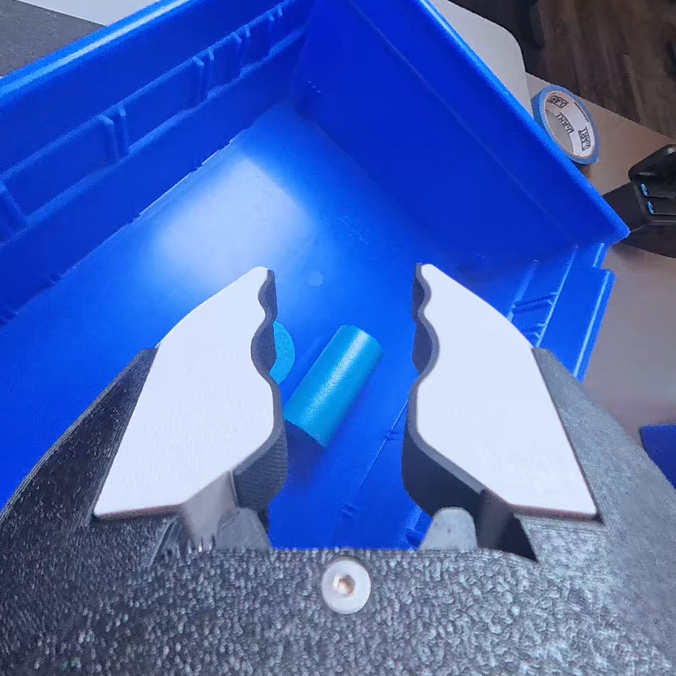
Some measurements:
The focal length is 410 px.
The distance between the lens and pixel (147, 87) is 5.7 inches.
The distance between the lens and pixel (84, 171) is 6.0 inches.
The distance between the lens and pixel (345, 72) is 8.9 inches.
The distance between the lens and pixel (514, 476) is 2.7 inches.
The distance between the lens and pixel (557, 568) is 2.3 inches.
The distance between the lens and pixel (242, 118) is 9.1 inches.
